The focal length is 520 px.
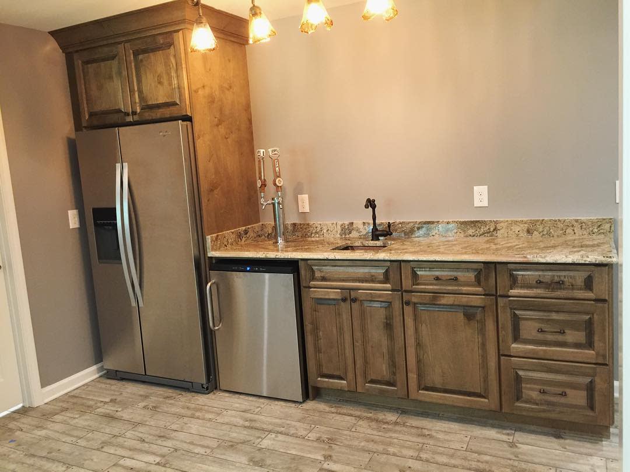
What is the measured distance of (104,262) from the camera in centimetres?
346

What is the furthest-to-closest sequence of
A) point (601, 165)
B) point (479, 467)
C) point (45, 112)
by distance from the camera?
point (45, 112) → point (601, 165) → point (479, 467)

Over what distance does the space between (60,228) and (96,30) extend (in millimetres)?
1280

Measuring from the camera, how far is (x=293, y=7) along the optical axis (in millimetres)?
3219

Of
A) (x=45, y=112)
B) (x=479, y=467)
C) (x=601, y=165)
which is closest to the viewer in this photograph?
(x=479, y=467)

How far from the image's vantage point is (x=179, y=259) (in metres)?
3.18

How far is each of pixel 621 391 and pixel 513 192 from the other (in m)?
2.42

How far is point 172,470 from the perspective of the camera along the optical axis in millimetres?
2438

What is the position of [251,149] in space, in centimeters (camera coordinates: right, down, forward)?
(-44, -60, 362)

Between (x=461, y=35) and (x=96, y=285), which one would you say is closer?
(x=461, y=35)

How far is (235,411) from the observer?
3.01 metres

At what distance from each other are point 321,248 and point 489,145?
1.12 metres

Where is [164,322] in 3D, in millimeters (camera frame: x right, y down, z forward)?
(-954, 548, 3312)

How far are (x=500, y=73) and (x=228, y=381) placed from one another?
241 centimetres

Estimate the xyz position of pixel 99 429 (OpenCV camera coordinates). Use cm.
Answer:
(-120, 107, 291)

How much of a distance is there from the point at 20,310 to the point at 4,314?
10cm

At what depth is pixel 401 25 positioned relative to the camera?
10.2ft

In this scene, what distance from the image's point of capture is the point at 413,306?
266 centimetres

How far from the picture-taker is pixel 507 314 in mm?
2459

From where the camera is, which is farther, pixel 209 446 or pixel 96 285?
pixel 96 285

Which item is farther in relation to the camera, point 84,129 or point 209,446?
point 84,129

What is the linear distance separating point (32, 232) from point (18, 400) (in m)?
1.05

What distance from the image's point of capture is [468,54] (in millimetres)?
2955
